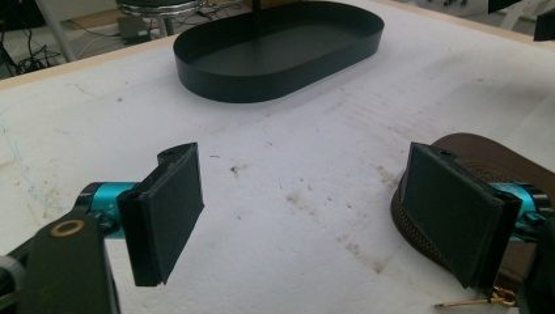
Kindly provide the distance between point (203, 88) and the brown pouch near (488, 168). Answer in centimeters. Roughly is fine. Don't use digits.
Twenty-five centimetres
Checking: how far is the brown pouch near (488, 168) from my camera right now? Answer in centimeters. Roughly is fine. Don't use digits.
Twenty centimetres
Compared with point (305, 238), is point (194, 54) closer to the camera?
No
Which of point (292, 257) and point (524, 164) is at the front, depth-wise?
Point (292, 257)
camera distance: point (335, 223) less than point (371, 52)?
Yes
Need depth of point (203, 88) from the camera. Answer in centimeters. Roughly is fine. Don't use digits.
Twenty-eight centimetres
